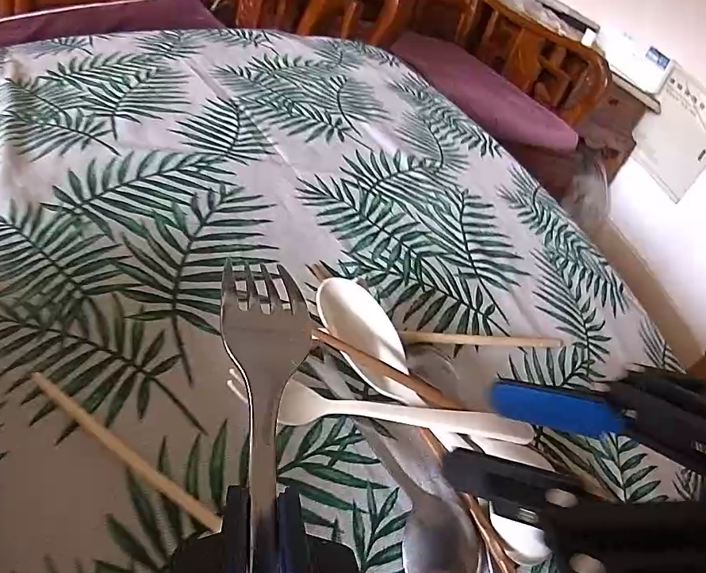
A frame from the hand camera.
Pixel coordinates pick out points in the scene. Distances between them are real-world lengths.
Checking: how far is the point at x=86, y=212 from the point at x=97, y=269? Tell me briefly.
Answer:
About 1.9 in apart.
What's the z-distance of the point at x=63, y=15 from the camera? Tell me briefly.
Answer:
About 30.1 in.
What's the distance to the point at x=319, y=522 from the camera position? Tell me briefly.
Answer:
It's roughly 7.0 in from the lens.
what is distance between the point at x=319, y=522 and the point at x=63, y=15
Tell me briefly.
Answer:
Straight line: 41.4 in.
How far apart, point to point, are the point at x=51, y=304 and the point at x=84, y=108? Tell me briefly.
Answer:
I get 8.3 in.
